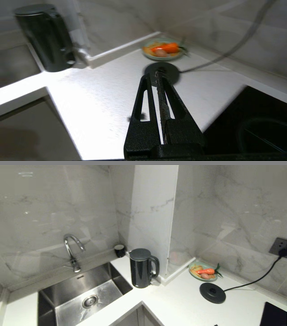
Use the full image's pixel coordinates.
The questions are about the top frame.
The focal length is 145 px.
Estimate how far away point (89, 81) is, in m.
0.540
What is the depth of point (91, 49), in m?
0.586
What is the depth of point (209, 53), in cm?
62.5
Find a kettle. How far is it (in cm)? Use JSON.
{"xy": [45, 37], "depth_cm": 50.6}
